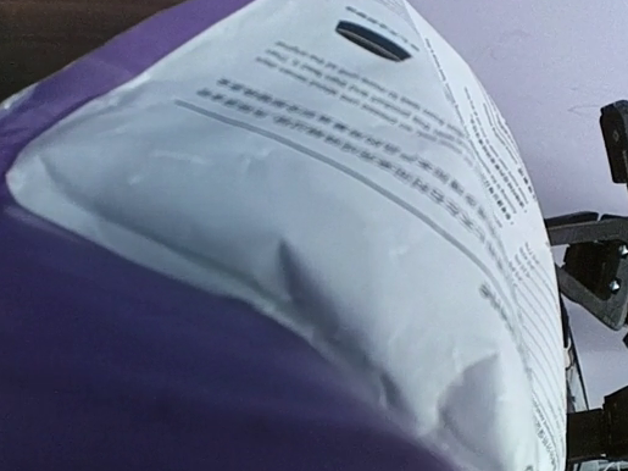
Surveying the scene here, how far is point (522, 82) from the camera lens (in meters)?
0.556

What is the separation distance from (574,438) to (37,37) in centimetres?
63.4

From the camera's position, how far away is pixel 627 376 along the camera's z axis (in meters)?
0.567

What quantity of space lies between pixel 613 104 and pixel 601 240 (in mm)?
96

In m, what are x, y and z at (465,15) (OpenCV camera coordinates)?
(0.247, -0.363, 0.580)

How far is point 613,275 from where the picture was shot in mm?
194

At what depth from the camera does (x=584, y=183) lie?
535 mm

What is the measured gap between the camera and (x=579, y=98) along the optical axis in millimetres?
509

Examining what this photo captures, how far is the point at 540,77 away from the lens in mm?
537

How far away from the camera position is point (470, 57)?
0.595 m

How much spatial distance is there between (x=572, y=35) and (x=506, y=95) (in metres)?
0.147

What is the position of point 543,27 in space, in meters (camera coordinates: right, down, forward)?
(0.349, -0.322, 0.510)

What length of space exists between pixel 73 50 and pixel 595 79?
2.086ft

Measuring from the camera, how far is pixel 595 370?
60.6 cm

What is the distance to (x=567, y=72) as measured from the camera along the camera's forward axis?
1.669ft

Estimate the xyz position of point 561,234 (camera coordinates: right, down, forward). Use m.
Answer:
(0.143, -0.003, 0.209)
